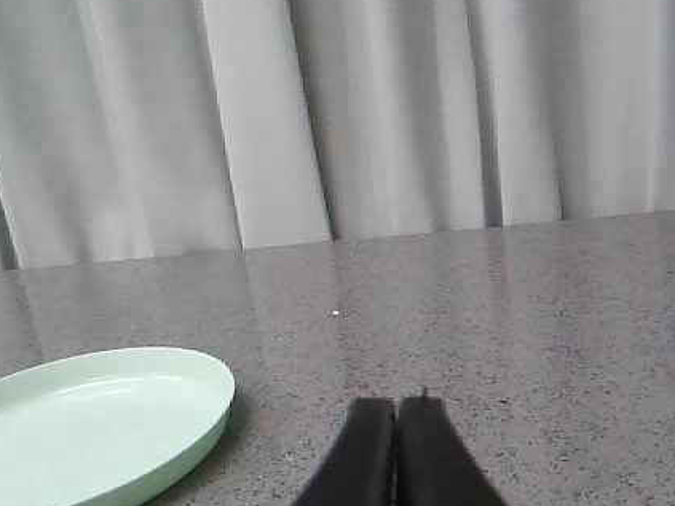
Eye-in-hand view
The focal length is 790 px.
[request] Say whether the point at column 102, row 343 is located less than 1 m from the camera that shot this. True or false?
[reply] True.
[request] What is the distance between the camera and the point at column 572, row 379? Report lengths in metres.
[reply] 0.44
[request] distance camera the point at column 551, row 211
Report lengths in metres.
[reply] 0.81
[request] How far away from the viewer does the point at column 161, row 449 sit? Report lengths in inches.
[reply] 17
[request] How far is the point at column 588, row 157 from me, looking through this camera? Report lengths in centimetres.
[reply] 82
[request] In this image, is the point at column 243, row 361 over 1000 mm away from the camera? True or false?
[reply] False.
